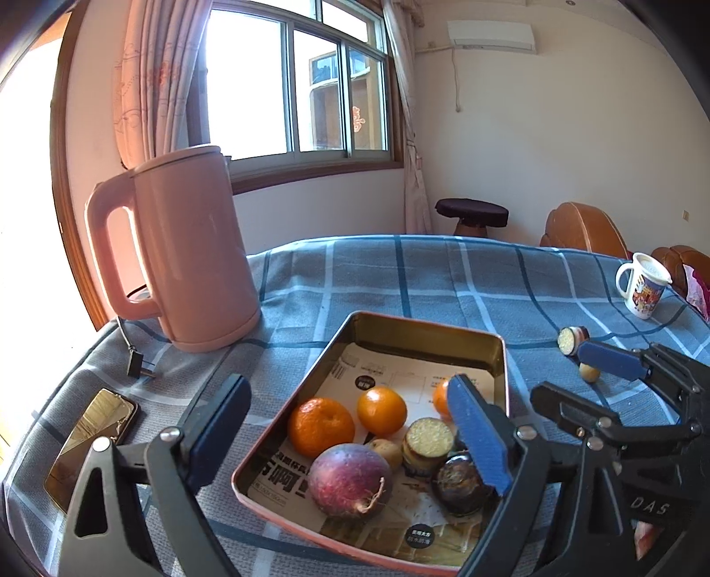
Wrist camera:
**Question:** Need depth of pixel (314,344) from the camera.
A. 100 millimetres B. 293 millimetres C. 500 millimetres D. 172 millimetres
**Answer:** B. 293 millimetres

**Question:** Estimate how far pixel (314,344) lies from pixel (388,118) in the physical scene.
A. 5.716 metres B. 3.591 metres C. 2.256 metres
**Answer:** C. 2.256 metres

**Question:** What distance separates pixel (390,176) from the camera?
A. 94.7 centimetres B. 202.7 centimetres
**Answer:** B. 202.7 centimetres

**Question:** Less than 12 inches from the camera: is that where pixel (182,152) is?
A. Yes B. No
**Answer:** A. Yes

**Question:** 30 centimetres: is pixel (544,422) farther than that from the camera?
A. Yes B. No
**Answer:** B. No

